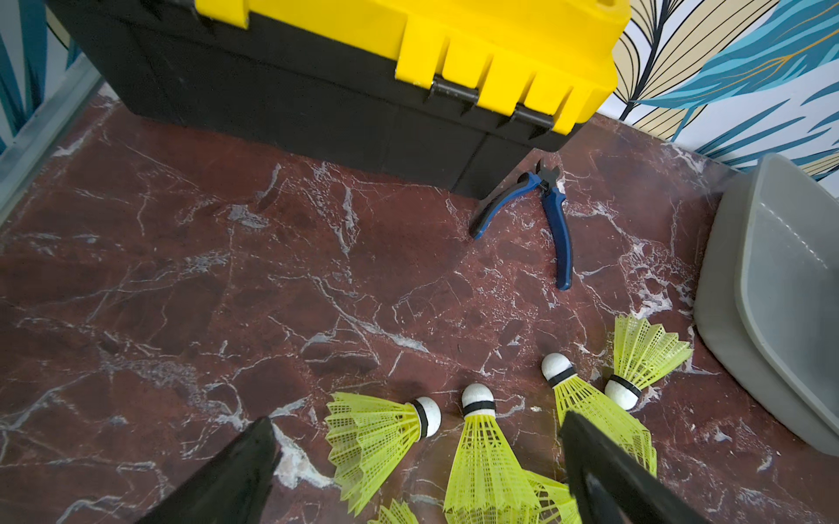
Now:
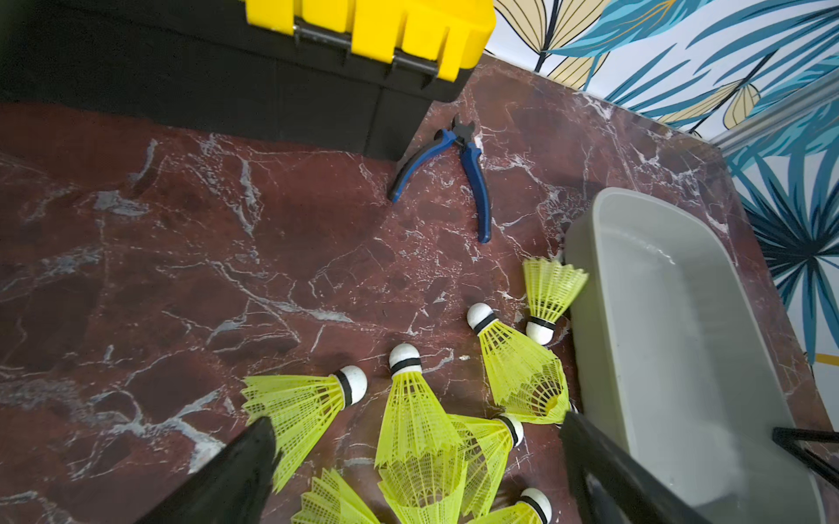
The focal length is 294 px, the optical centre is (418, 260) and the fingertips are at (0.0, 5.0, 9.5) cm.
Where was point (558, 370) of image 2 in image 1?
[646, 444]
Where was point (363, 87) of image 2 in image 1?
[470, 133]
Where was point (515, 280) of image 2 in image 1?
[594, 334]
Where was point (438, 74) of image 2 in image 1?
[553, 128]
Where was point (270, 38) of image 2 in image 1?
[405, 89]
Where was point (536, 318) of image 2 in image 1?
[622, 379]
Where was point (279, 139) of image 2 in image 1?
[380, 171]
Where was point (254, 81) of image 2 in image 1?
[375, 122]
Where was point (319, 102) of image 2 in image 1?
[426, 143]
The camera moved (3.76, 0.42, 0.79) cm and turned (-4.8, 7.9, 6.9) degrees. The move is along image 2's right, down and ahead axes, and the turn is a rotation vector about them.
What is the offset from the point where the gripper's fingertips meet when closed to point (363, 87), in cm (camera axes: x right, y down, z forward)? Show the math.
Same point in image 1: (470, 133)
Lens distortion: small
Without the rotation = (470, 133) rotated by (4.8, -7.9, -6.9) degrees = (413, 101)
Disparity in x = 413 − 363 = 50 px
Pixels from centre = 413 − 418 = -5 px
Depth = (focal length × move right − pixels from centre × move ahead) ÷ disparity = (294 × 3.76 − (-5) × 0.79) ÷ 50 = (1105.44 − (-3.95)) ÷ 50 = 1109.39 ÷ 50 = 22.2 cm
Right of the camera ≈ -4.2 cm
Down from the camera ≈ -12.2 cm
Offset = (right, down, depth) − fingertips = (-4.2, -12.2, 22.2) − (0.0, 5.0, 9.5) = (-4.2, -17.2, 12.7) cm
Between the fingers? no
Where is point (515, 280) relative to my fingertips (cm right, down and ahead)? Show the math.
Same point in image 1: (594, 334)
Lens distortion: small
Without the rotation = (594, 334) rotated by (4.8, -7.9, -6.9) degrees = (546, 287)
Disparity in x = 546 − 515 = 31 px
Pixels from centre = 546 − 418 = 128 px
Depth = (focal length × move right − pixels from centre × move ahead) ÷ disparity = (294 × 3.76 − 128 × 0.79) ÷ 31 = (1105.44 − 101.12) ÷ 31 = 1004.32 ÷ 31 = 32.4 cm
Right of the camera = (x − centre x) × depth ÷ focal length = (515 − 418) × 32.4 ÷ 294 = 10.7 cm
Down from the camera = (y − centre y) × depth ÷ focal length = (280 − 260) × 32.4 ÷ 294 = 2.2 cm
Offset = (right, down, depth) − fingertips = (10.7, 2.2, 32.4) − (0.0, 5.0, 9.5) = (10.7, -2.8, 22.9) cm
Between the fingers? no
